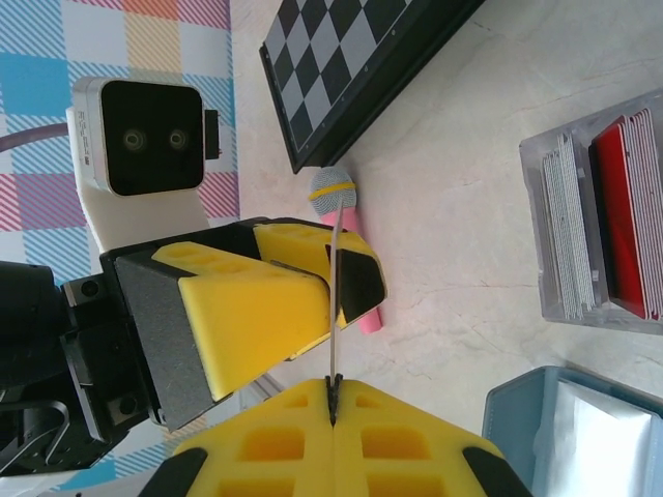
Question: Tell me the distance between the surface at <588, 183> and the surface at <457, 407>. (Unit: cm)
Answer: Approximately 23.1 cm.

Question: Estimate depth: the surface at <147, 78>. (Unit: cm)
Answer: Approximately 69.5 cm.

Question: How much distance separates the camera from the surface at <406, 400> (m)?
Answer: Approximately 0.408 m.

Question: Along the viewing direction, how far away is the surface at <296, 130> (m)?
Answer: Approximately 0.456 m.

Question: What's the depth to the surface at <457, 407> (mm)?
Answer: Approximately 352 mm.

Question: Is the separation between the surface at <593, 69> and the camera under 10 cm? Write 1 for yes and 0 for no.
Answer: 0

